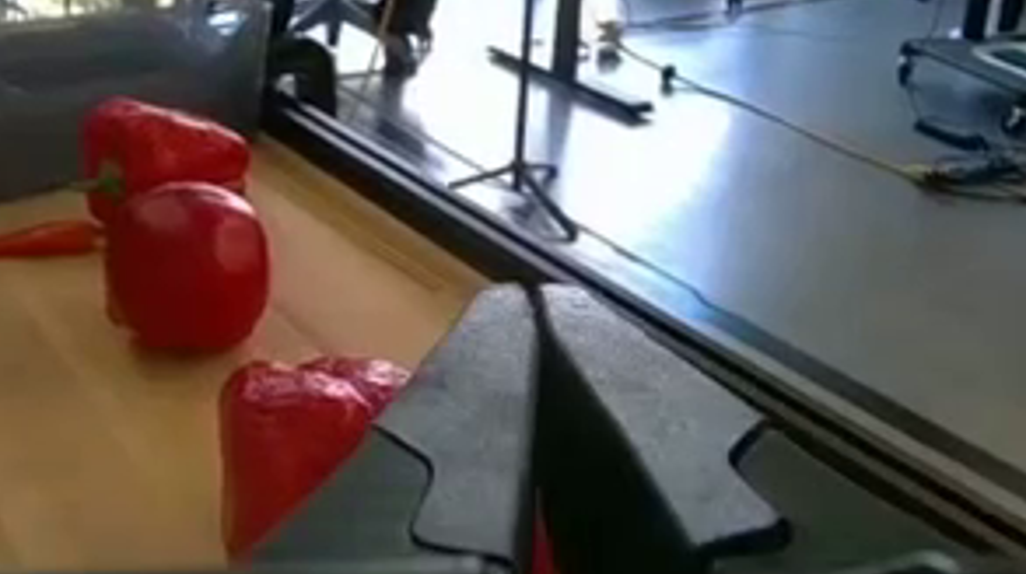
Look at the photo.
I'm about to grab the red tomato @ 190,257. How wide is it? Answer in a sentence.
My estimate is 6.2 centimetres.
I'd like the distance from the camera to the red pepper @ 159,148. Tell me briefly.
About 51.7 centimetres.
